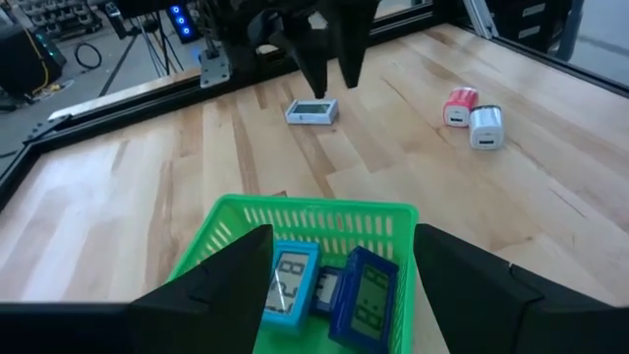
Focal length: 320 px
Aiming the tool tip at the grey display seen at (287, 279) without moving forward requires 3.0 centimetres to the left and 8.0 centimetres down.
Checking the white cube seen at (486, 114) against the green basket seen at (344, 224), the one nearer my gripper is the green basket.
